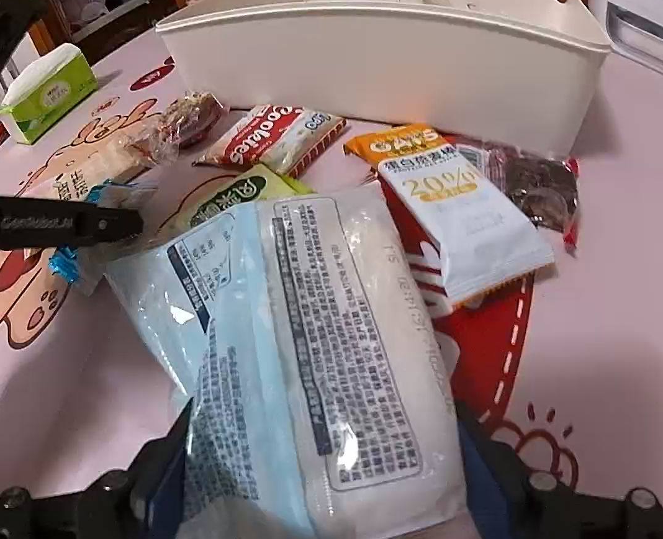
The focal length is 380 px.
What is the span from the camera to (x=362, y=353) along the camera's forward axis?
108mm

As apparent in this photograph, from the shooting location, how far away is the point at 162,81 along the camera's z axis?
0.377 meters

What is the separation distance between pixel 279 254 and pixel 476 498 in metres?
0.096

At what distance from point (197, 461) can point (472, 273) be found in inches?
4.50

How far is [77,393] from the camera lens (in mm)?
151

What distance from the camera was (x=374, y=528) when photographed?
79mm

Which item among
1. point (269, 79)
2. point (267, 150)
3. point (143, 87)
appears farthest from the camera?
point (143, 87)

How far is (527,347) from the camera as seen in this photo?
14.0 cm

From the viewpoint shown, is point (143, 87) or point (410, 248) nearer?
point (410, 248)

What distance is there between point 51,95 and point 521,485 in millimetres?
587

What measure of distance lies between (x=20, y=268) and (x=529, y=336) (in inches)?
13.01

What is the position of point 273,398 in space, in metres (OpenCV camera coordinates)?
(-0.016, 0.035, 0.098)

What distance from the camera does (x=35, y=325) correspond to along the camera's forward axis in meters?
0.182

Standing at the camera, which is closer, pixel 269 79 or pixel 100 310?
pixel 100 310

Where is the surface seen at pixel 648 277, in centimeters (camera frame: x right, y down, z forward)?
(16.8, 0.0, 14.9)

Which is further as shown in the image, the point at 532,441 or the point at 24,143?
the point at 24,143

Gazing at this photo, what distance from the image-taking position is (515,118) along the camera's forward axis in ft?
0.629

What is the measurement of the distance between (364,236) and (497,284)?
5.6 centimetres

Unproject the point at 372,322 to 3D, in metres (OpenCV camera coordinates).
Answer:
(0.013, 0.016, 0.114)

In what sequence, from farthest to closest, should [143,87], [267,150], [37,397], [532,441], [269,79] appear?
1. [143,87]
2. [269,79]
3. [267,150]
4. [37,397]
5. [532,441]

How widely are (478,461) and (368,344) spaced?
1.84 inches

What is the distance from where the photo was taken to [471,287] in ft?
0.448

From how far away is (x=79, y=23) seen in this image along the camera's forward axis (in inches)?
39.27
